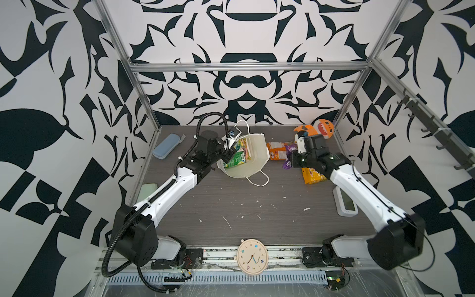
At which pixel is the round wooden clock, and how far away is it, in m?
(249, 251), 0.749 m
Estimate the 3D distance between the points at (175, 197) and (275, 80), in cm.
82.1
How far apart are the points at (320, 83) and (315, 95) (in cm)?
8.2
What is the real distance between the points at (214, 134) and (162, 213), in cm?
28.1
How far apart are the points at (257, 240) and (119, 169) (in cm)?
70.4
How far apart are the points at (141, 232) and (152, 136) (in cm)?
95.8
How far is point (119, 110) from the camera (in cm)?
90.5
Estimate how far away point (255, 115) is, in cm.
123.3
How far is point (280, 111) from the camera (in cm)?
120.7
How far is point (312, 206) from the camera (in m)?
0.881
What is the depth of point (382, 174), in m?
0.870
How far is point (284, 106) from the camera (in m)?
1.179
